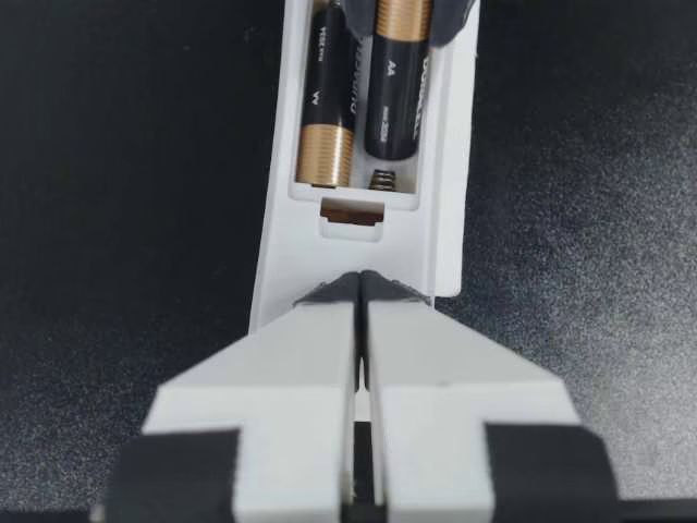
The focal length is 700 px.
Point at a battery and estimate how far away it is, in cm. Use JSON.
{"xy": [330, 100], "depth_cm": 17.5}
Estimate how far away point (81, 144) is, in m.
0.190
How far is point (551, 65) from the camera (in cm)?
19.4
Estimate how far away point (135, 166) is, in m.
0.189
